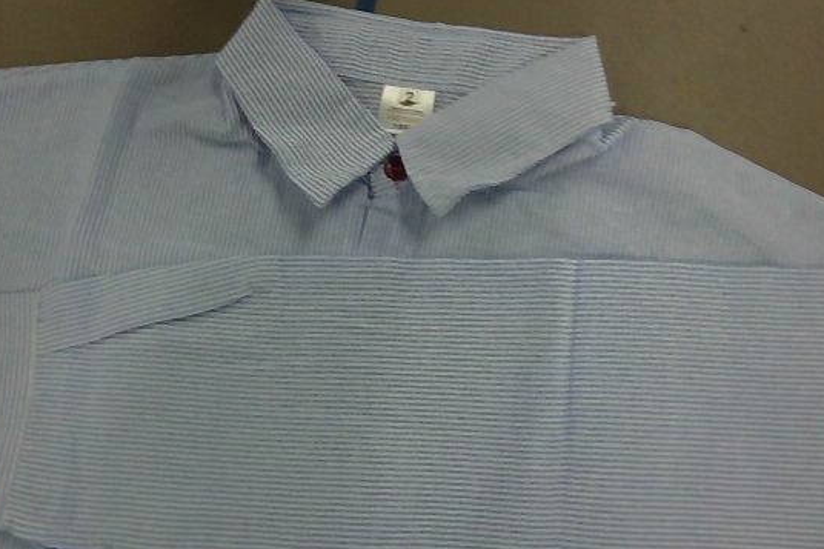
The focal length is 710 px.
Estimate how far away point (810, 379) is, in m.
0.310
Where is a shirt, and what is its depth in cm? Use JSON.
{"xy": [239, 346], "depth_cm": 32.7}
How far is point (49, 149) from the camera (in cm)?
35.5
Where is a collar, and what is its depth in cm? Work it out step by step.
Pixel: (532, 93)
Opposite edges: (233, 91), (577, 138)
Size in pixels = √((577 − 233)² + (138 − 91)²) = 347 px
Real size ≈ 16.5 cm
Depth = focal length × real size ÷ size in pixels = 710 × 16.5 ÷ 347 = 33.8 cm
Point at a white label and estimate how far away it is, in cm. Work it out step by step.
Pixel: (406, 105)
Opposite edges: (379, 108), (431, 114)
Size in pixels = √((431 − 379)² + (114 − 108)²) = 52 px
Real size ≈ 2.6 cm
Depth = focal length × real size ÷ size in pixels = 710 × 2.6 ÷ 52 = 35.5 cm
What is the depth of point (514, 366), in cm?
31.8
